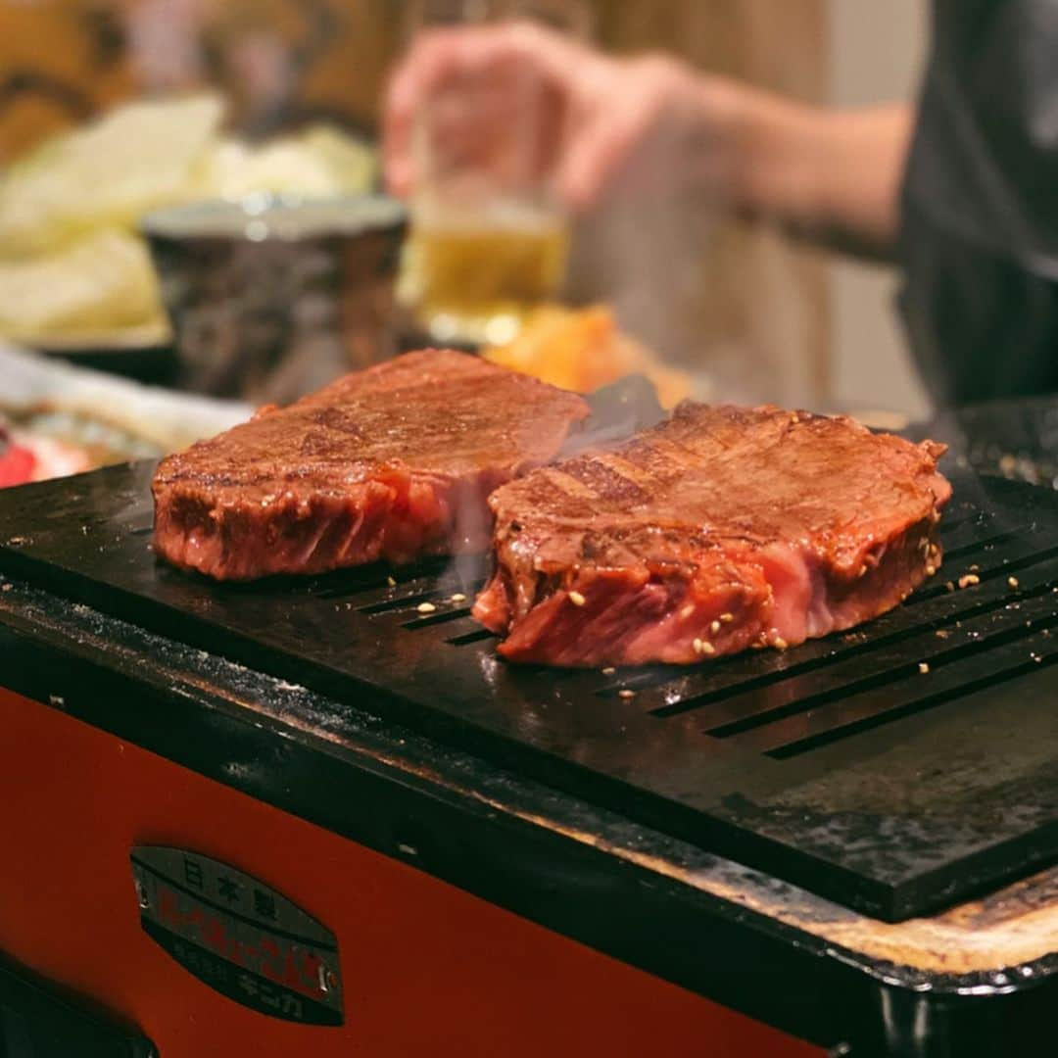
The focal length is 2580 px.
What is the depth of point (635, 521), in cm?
59.1
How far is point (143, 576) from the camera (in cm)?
62.2
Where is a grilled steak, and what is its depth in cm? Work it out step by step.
Pixel: (711, 539)
Opposite edges: (478, 598), (948, 492)
Size in the image = sqrt((948 - 478)**2 + (598 - 492)**2) = 482 px
Physical size ~ 11.0 cm
Distance = focal length * physical size / size in the image = 2580 * 11.0 / 482 = 58.9 cm
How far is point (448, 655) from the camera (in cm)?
58.7
